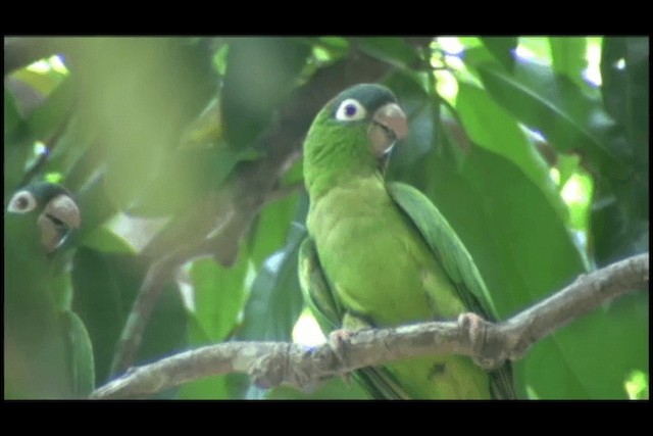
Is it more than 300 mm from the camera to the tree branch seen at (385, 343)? yes
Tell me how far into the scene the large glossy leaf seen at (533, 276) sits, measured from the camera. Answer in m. 0.850 m
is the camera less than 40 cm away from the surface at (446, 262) no
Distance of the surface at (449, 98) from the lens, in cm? 88.3 cm
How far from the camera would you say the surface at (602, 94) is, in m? 0.888 m
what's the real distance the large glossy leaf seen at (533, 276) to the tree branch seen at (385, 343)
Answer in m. 0.118 m
